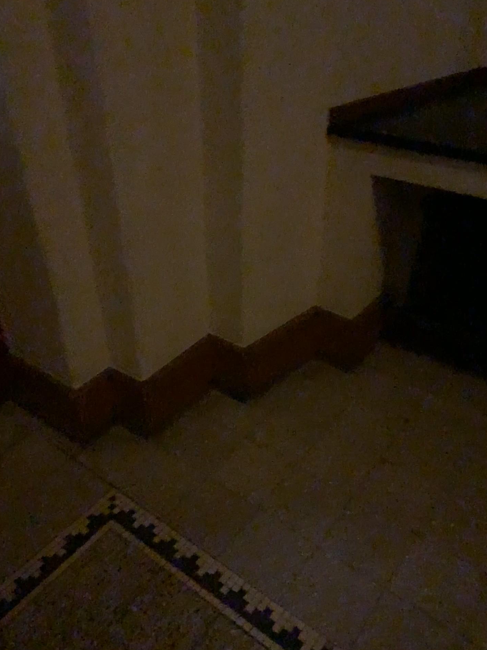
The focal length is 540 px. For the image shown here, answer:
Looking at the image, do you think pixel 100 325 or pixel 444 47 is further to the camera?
pixel 444 47

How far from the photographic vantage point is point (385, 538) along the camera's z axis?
1527 millimetres

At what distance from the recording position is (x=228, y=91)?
1452mm

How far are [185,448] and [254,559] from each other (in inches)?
18.0

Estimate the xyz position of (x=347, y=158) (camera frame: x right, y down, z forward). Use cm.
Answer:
(34, -54, 175)

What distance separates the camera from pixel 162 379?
1833mm

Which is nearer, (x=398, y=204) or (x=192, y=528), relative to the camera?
(x=192, y=528)

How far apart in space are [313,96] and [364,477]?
3.87 ft

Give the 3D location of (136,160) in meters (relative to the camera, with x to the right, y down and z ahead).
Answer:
(-0.28, -0.42, 1.40)

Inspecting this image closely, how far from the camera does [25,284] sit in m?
1.71

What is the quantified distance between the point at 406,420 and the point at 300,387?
1.31 feet

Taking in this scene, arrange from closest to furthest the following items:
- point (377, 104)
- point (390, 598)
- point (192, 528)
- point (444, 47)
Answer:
point (390, 598) → point (192, 528) → point (377, 104) → point (444, 47)

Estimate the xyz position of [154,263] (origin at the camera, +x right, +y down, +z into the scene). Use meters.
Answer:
(-0.27, -0.18, 1.62)

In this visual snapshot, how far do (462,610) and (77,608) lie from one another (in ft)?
3.16

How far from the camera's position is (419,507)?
5.29 feet

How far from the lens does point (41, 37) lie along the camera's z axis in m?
1.22

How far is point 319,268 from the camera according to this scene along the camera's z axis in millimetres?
2037

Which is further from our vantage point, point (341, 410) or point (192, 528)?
point (341, 410)

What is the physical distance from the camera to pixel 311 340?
7.14ft

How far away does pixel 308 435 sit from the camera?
186 centimetres

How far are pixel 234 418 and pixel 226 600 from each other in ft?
2.15

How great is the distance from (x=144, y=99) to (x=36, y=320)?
0.79m

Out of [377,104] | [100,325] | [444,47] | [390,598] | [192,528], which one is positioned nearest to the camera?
[390,598]
